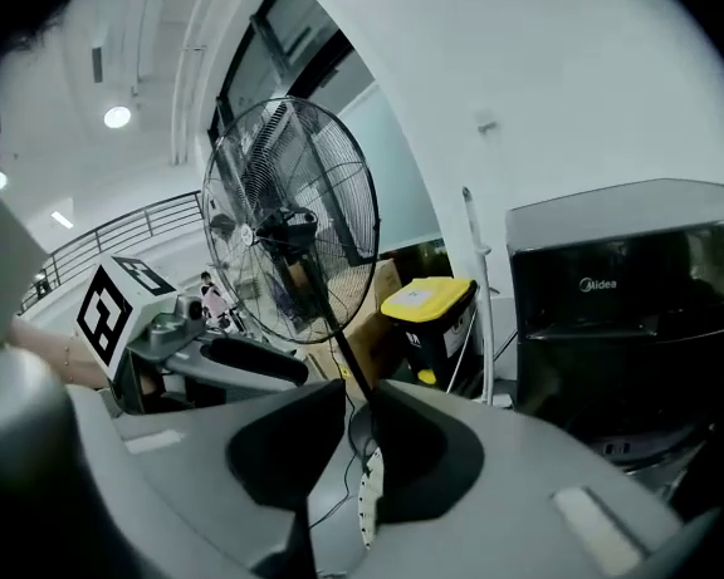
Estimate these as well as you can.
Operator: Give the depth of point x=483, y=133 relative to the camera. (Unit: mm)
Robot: 599 mm
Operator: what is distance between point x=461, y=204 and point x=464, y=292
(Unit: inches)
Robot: 16.6 in
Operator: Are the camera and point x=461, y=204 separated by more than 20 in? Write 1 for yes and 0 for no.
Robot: 1
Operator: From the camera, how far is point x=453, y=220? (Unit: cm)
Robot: 86.4 cm
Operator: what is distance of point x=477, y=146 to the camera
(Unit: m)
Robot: 0.643 m
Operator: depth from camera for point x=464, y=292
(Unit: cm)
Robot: 83.4 cm
